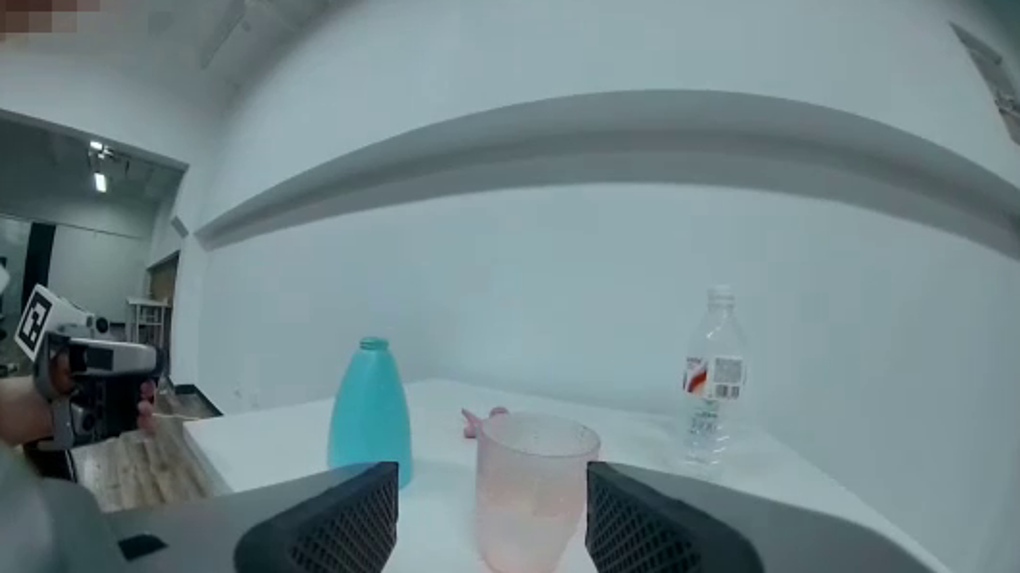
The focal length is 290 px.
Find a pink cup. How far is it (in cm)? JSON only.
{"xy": [549, 441], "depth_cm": 19.8}
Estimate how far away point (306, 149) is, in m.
1.064
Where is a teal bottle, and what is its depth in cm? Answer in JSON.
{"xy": [368, 431], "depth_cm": 23.3}
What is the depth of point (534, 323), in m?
0.763
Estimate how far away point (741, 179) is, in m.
0.538
